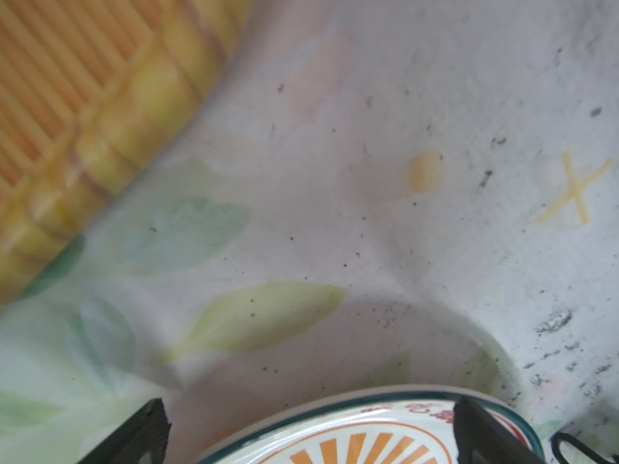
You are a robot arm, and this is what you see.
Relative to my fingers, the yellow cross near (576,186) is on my right.
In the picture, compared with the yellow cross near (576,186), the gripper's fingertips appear lower.
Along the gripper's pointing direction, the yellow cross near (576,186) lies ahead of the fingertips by 4 centimeters.
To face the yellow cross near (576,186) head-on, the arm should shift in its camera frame up.
